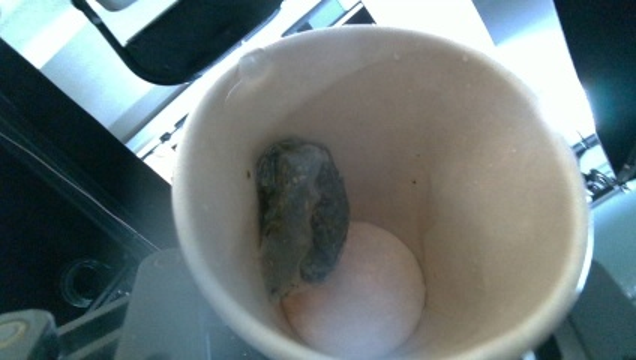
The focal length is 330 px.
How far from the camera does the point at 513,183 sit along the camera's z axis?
0.258 feet

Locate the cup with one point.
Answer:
(480,186)

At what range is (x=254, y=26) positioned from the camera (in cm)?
79.6

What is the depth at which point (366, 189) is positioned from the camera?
0.134 m

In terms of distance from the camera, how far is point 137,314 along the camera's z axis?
57 millimetres

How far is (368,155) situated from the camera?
0.118 meters
